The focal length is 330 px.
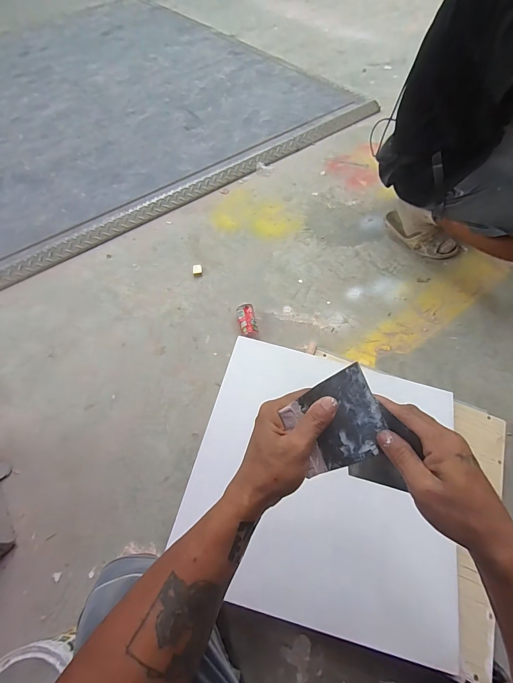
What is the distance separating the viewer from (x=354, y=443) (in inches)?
13.67

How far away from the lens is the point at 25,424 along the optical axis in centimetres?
93.6

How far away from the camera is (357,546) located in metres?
0.601

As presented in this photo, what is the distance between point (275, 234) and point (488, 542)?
1174 mm

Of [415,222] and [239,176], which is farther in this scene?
[239,176]

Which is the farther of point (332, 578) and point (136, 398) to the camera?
point (136, 398)

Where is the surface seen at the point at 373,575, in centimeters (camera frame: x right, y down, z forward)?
(20.5, 41.0, 58.1)

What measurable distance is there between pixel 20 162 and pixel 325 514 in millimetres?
1966

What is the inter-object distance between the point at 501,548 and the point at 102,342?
1068 mm

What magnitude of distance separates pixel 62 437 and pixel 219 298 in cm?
61.2

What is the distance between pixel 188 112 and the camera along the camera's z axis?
1.743 meters

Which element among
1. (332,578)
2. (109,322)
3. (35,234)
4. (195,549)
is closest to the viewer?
(195,549)

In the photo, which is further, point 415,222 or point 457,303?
point 415,222

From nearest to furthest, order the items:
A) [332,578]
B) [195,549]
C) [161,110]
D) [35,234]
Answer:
[195,549], [332,578], [35,234], [161,110]

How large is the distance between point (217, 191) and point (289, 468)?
1382mm

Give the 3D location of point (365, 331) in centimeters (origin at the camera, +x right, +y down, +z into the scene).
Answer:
(33.0, -3.0, 100.7)

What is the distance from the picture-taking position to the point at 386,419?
0.349 meters

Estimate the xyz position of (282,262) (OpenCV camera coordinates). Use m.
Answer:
(0.094, -0.285, 1.196)

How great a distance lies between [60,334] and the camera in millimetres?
1102

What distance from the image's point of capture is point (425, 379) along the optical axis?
0.931 metres

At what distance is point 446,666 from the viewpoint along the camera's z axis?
1.675ft

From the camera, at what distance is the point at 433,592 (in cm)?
54.2

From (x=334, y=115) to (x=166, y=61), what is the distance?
125.4 centimetres
